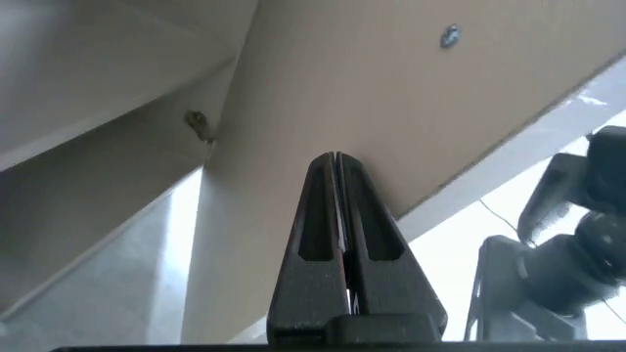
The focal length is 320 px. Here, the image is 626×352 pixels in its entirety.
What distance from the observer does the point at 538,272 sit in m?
0.39

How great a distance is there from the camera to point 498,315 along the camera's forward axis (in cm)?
38.9

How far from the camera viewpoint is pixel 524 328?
1.284 feet

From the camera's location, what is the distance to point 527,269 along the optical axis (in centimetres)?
40.1

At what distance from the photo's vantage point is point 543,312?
399 millimetres
